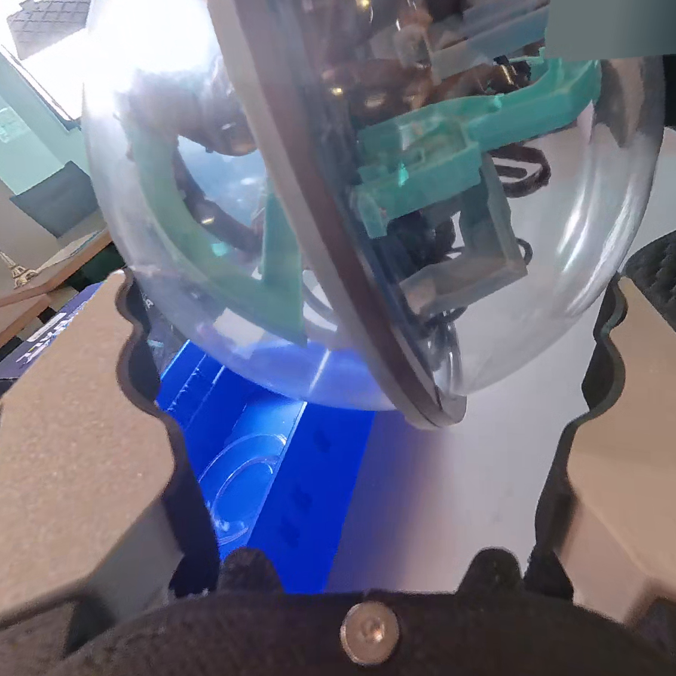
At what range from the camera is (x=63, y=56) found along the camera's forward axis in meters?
0.490

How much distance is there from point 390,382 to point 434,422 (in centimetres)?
2.3

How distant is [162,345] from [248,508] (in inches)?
9.61

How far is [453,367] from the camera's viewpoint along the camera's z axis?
0.099 metres

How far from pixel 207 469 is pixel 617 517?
19.02 inches

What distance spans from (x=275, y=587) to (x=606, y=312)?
9.5 centimetres

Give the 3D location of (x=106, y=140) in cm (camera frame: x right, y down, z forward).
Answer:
(-4.6, -4.0, 9.8)

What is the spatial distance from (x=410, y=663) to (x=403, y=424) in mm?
387

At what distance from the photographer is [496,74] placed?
0.082 metres

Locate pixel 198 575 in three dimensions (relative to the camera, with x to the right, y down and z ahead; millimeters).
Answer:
(-80, 136, 299)

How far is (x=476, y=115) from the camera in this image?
7.8 centimetres

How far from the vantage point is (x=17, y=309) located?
1671 mm

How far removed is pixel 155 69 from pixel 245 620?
0.090 m

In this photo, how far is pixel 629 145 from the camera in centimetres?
8.8

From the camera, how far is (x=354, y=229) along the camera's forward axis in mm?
75

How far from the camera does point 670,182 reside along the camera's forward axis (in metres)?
0.471

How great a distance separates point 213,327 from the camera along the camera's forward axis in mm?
108

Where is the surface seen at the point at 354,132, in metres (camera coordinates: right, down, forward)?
(0.003, -0.034, 0.077)
